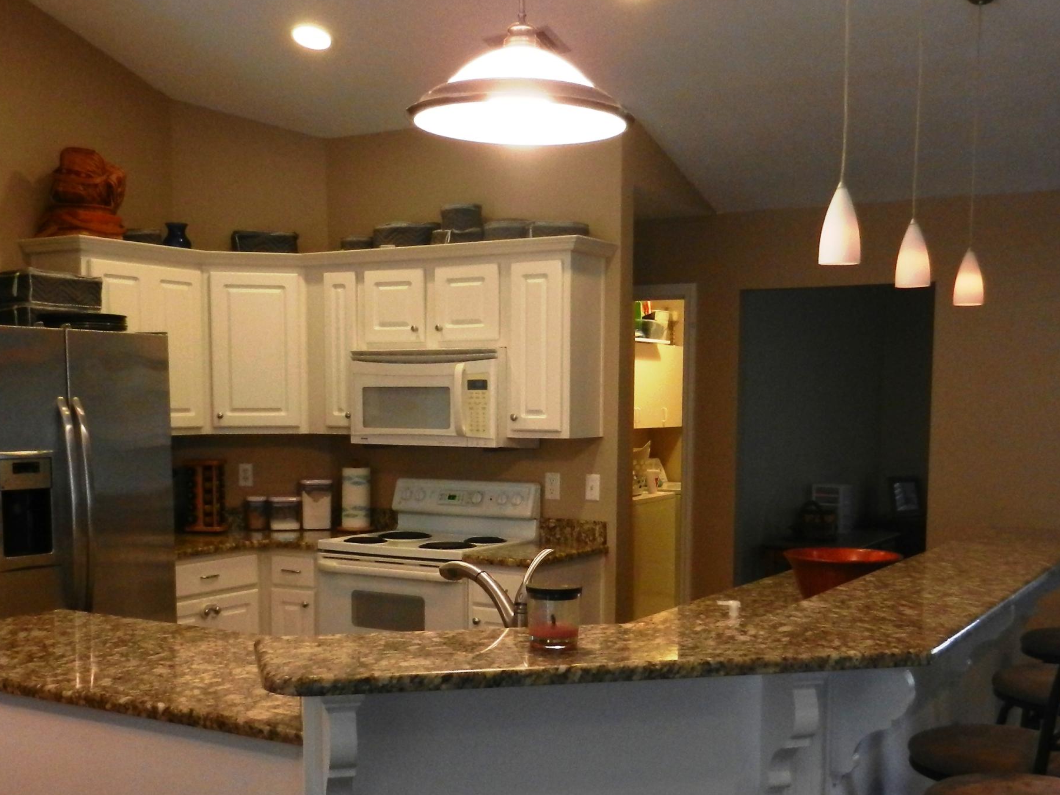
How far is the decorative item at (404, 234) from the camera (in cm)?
564.2
